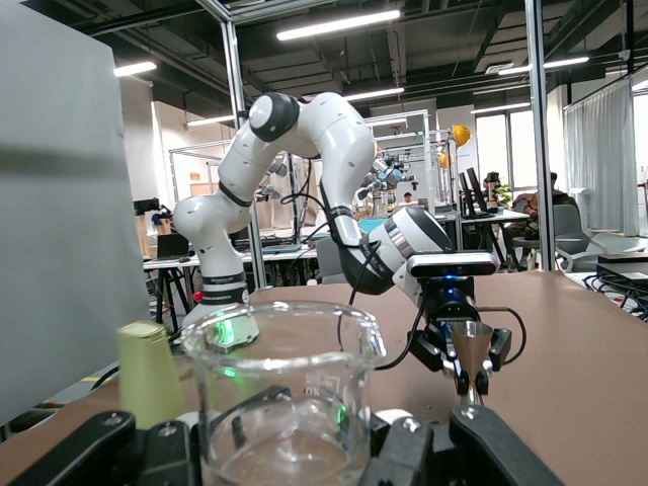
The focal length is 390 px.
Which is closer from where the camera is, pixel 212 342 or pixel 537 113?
pixel 212 342

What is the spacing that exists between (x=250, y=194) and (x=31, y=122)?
933 mm

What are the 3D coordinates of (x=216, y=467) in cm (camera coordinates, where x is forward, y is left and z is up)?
(8.9, 2.5, -5.1)

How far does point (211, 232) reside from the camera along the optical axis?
94.8 cm

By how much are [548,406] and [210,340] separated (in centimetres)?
66.6

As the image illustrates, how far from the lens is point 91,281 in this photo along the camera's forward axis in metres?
1.560

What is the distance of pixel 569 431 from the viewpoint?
21.39 inches

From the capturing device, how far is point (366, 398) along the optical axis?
10.0 cm

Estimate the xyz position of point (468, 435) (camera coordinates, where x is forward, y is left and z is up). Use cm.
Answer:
(9.5, -3.5, -4.7)

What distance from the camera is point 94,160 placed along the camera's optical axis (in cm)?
161.9

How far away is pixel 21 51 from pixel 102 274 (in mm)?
842

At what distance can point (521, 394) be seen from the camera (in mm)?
653

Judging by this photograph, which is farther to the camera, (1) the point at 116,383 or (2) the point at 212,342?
(1) the point at 116,383

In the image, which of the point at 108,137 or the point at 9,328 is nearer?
the point at 9,328

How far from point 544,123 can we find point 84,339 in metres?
1.896

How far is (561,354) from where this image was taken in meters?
0.780

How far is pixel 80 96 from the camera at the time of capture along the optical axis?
154.6 centimetres
